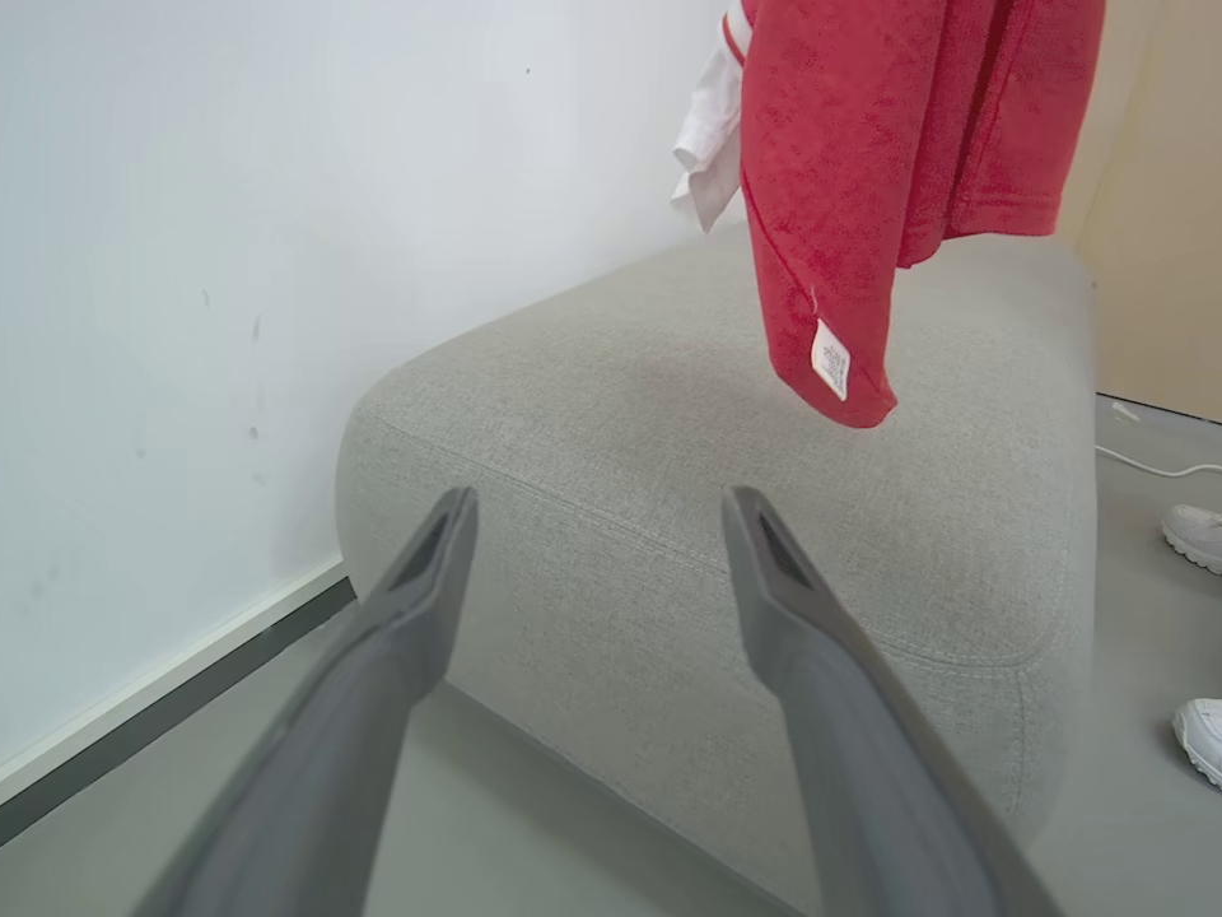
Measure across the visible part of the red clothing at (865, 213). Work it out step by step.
Real size: about 13.3 cm
Edge pixels: (749, 213), (1055, 213)
Size in the image = 1055 - 749 = 306 px
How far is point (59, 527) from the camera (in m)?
0.458
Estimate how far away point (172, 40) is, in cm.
41.3
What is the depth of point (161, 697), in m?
0.566
